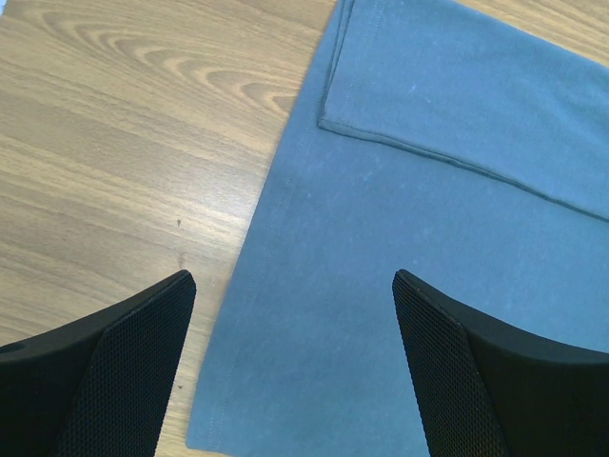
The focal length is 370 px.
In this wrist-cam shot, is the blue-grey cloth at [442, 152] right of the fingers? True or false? true
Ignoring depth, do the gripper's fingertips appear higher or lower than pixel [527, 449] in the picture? higher
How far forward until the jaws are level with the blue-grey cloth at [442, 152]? 143 mm
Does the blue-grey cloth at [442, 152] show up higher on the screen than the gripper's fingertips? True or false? true
